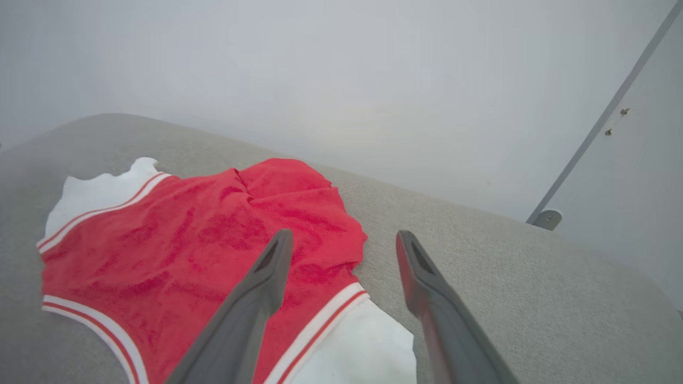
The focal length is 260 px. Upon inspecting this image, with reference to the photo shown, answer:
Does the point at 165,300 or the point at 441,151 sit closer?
the point at 165,300

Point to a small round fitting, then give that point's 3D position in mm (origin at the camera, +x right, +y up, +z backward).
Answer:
(547,219), at (422, -57, -526)

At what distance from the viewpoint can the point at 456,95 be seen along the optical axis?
43.7 cm

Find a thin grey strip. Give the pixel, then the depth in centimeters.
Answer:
(596, 129), 39.5 centimeters

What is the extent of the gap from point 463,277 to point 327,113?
40.4 cm

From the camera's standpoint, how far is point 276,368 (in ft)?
0.668

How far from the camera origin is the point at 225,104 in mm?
642

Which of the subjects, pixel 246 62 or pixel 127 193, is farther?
pixel 246 62

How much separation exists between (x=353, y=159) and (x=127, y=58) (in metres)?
0.643

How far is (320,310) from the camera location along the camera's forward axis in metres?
0.223

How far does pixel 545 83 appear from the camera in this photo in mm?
379

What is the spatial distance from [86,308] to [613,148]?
72.6 centimetres

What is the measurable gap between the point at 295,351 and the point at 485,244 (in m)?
0.253

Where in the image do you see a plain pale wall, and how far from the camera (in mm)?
[341, 79], 496 mm

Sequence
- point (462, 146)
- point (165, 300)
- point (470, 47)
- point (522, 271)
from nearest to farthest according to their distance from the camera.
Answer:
point (165, 300)
point (522, 271)
point (470, 47)
point (462, 146)

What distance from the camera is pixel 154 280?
0.782ft

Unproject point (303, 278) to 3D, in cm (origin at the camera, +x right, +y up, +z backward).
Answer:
(-3.2, -7.8, -23.8)

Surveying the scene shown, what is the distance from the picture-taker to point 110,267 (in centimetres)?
25.2

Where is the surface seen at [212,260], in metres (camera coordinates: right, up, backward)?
(-0.121, -0.066, -0.251)

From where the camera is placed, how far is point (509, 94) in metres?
0.406
